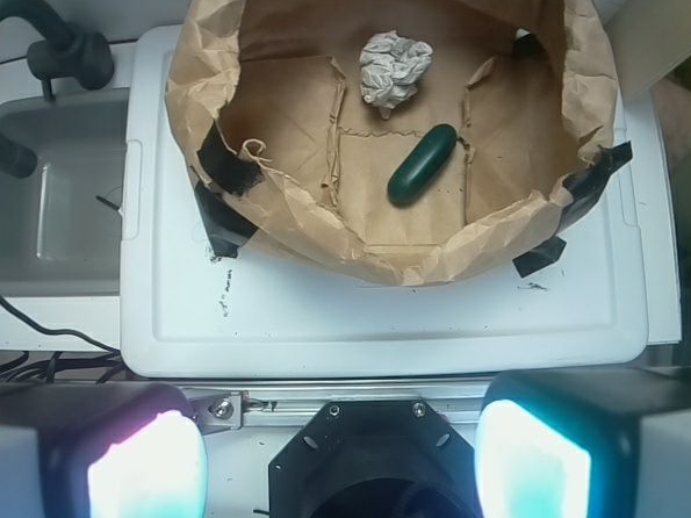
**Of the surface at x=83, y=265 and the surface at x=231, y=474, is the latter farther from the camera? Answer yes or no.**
No

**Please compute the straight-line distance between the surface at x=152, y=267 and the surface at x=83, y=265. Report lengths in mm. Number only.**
135

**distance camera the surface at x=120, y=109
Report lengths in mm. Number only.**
339

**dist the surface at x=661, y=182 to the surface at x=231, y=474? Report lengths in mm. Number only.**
421

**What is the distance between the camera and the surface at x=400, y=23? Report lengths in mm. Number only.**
304

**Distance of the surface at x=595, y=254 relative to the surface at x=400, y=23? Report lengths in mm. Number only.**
239

